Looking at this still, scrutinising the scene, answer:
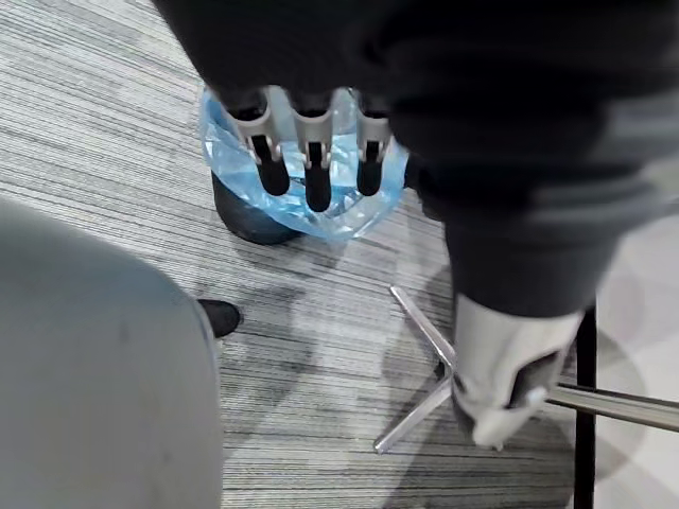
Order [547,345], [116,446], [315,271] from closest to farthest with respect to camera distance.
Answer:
[547,345] < [116,446] < [315,271]

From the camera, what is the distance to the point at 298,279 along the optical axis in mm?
622

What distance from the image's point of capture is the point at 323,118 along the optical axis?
0.124m

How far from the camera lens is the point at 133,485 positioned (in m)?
0.115

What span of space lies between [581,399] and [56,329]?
58.5cm

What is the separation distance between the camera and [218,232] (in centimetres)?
57.0

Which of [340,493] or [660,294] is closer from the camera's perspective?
[340,493]

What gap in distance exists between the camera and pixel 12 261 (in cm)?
11.0

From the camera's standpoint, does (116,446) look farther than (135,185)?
No

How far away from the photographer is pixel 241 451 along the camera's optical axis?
21.22 inches

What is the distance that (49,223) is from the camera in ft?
0.472

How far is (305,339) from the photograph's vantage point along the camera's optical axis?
24.03 inches

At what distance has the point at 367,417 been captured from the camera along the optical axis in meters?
0.642

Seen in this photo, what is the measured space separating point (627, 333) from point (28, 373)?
1.064 metres

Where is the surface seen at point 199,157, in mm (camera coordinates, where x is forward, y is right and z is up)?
(574, -268, 187)

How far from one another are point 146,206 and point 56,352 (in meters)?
0.500

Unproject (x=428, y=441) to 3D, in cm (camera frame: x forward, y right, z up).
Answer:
(69.0, 16.8, -38.6)

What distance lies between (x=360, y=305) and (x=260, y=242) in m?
0.239

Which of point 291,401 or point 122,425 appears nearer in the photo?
point 122,425

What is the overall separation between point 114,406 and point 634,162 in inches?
6.29

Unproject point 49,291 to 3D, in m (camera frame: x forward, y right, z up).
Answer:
(0.114, -0.108, -0.010)

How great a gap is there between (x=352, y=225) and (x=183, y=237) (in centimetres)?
33.1

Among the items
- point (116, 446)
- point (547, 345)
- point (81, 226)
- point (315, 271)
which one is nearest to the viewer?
point (547, 345)
